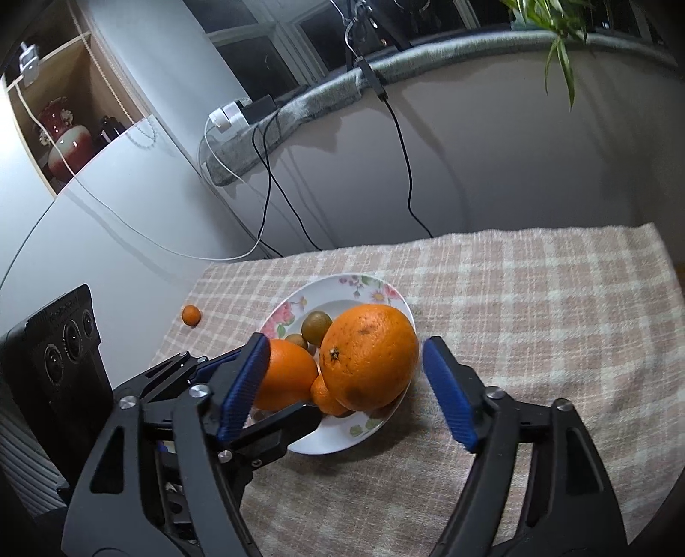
(1) Range to the large orange at x=370, y=355?
Solution: 14.4 cm
(2) Range to the flowered plate at x=342, y=441?
Solution: 16.3 cm
(3) Range to the surface at x=494, y=352?
Solution: 18.0 cm
(4) Range to the checked tablecloth at x=534, y=321?
Solution: 17.6 cm
(5) Range to the tiny fruit at x=192, y=316?
Solution: 42.2 cm
(6) Range to the surface at x=287, y=317?
Solution: 28.7 cm
(7) Tell me the distance between the camera and the surface at x=421, y=203.
Solution: 44.1 cm
